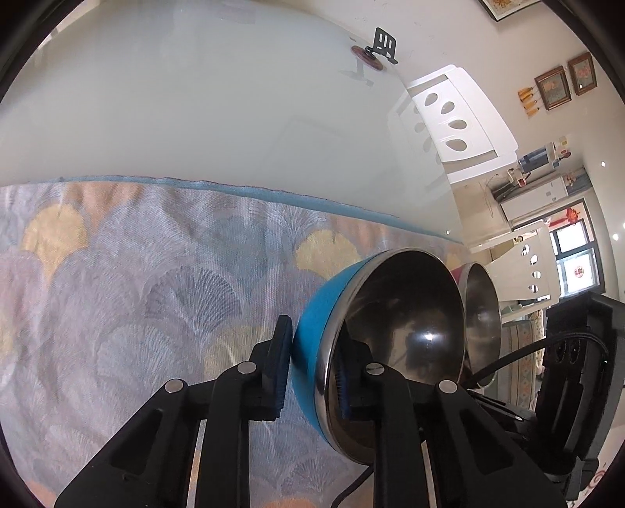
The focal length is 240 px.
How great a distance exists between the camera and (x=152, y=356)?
0.324 ft

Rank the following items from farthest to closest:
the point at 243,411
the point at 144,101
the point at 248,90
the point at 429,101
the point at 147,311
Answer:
the point at 429,101 → the point at 248,90 → the point at 144,101 → the point at 147,311 → the point at 243,411

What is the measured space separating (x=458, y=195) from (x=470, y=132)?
3.062 meters

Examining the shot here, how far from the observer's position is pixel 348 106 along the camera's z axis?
0.270m

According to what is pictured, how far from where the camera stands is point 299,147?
196mm

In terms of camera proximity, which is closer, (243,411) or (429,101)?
(243,411)

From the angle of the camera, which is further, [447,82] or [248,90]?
[447,82]

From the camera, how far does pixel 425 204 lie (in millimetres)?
291

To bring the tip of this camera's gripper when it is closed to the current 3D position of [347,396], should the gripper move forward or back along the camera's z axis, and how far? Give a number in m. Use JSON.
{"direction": "back", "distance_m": 0.062}

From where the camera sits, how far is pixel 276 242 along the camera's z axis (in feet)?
0.502

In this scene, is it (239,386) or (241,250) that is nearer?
(239,386)

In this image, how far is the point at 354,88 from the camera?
302 millimetres

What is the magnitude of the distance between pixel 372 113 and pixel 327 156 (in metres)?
0.166

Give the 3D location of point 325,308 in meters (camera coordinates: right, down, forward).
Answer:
(0.006, 0.019, 0.093)

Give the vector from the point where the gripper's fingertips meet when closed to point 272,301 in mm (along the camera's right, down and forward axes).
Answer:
(-22, -10, 12)

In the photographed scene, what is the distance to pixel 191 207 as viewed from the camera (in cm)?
12.9

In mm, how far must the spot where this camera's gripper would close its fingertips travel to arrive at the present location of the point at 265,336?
28

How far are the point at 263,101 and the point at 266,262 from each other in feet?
0.539

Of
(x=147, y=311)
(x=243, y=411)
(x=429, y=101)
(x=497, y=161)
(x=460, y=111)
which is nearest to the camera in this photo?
(x=243, y=411)

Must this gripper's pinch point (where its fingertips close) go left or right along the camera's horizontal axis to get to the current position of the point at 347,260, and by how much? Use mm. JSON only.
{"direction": "right", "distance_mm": 29}

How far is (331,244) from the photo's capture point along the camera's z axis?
0.175 metres

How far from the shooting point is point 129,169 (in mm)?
115

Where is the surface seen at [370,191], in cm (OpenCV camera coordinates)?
(6.1, -7.0, 23.0)

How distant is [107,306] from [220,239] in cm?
7.8

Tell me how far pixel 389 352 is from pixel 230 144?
0.189 m

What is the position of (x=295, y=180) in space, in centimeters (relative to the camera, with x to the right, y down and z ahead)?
(-1.1, -6.3, 18.2)

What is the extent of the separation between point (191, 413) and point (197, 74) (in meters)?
0.265
